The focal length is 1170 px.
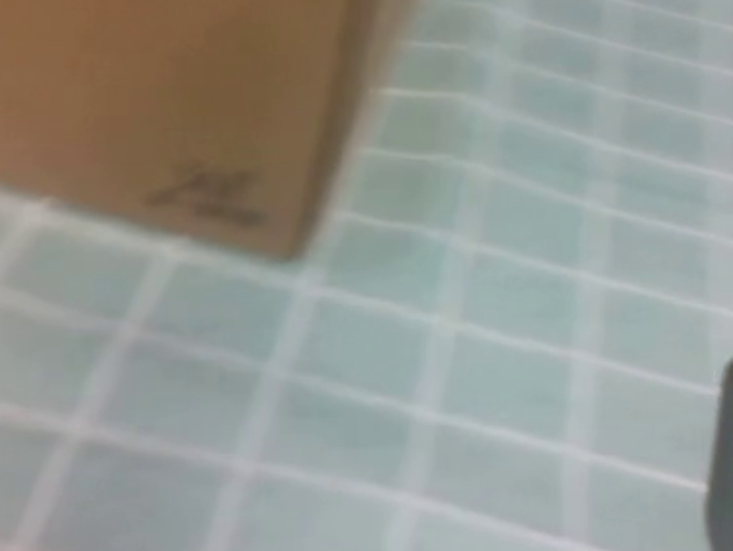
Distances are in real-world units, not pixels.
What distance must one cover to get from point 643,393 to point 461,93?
16.3cm

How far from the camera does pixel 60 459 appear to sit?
0.334 meters

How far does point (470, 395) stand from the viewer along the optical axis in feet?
1.226

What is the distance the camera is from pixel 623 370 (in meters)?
0.392

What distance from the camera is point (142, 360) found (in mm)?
363

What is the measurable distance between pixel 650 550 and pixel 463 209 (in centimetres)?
14.7

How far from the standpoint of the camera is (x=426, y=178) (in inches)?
17.57

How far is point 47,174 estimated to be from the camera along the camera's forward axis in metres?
0.370

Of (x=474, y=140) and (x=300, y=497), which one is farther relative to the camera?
(x=474, y=140)

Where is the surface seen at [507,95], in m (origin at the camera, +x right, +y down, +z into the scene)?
(0.060, -0.076, 0.493)

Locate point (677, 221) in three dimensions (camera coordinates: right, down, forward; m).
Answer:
(0.120, -0.021, 0.451)

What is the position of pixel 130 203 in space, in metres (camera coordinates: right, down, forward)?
(-0.076, -0.023, 0.377)

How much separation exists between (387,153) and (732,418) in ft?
1.126

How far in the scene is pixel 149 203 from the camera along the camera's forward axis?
1.233ft

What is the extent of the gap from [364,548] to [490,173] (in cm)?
17.8

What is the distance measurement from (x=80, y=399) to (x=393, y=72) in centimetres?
21.0

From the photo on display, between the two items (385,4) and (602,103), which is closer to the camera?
(385,4)

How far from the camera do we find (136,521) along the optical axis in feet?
1.062

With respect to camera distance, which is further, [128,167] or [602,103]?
[602,103]

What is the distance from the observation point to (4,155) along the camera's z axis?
36.8 cm

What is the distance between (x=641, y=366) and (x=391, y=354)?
8.5 cm
